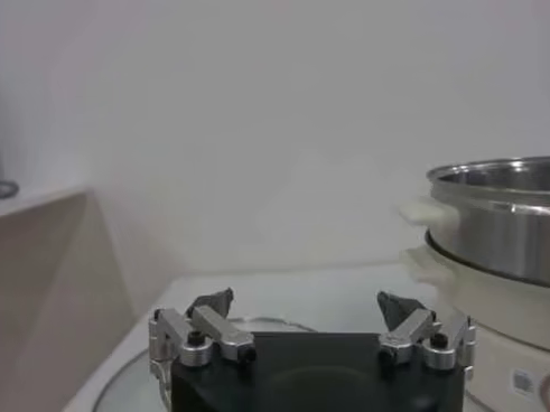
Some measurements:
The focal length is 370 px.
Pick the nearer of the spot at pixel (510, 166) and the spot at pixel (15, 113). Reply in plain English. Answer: The spot at pixel (510, 166) is the nearer one.
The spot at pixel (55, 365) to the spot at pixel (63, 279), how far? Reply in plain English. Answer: 8.0 inches
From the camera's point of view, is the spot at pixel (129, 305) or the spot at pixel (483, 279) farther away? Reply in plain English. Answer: The spot at pixel (129, 305) is further.
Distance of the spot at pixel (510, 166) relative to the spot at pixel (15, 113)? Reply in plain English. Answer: roughly 33.9 inches
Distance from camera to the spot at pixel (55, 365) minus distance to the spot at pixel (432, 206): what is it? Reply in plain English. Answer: By about 18.4 inches.
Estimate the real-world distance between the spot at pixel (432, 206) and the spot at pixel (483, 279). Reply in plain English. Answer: I get 3.2 inches.
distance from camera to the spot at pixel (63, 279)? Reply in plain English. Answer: Estimated at 31.0 inches.
